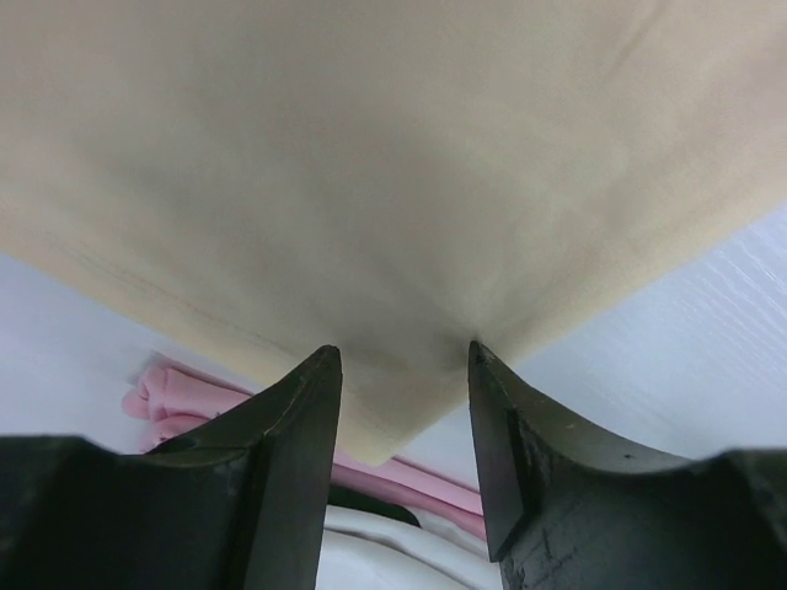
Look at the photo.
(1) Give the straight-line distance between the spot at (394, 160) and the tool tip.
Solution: 63 mm in a straight line.
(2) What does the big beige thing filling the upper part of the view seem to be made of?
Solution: Soft, thin fabric
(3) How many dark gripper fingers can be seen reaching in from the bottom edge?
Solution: There are two gripper fingers.
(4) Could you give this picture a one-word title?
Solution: Laundry
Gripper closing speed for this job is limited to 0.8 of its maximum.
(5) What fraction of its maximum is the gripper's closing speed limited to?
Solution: The closing speed is limited to 0.8 of its maximum.
